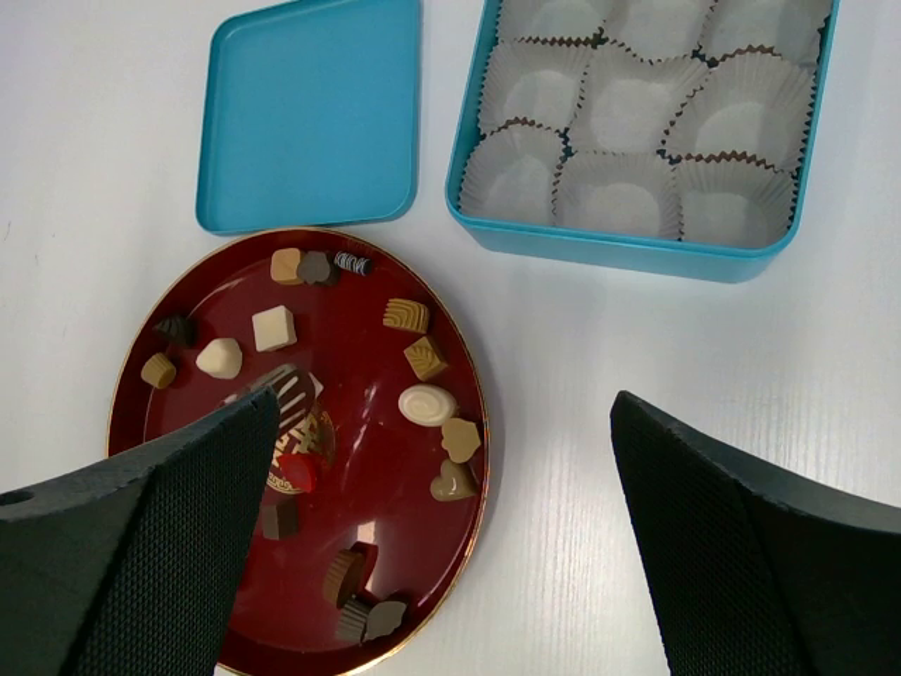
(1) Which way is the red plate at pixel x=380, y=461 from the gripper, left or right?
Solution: Left.
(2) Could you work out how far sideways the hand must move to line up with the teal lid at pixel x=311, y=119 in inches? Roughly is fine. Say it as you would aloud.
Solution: Left: four inches.
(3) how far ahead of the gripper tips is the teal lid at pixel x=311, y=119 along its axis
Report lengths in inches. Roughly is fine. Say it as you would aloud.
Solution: Thirteen inches.
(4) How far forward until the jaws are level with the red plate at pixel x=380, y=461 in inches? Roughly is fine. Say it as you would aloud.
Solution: Four inches.
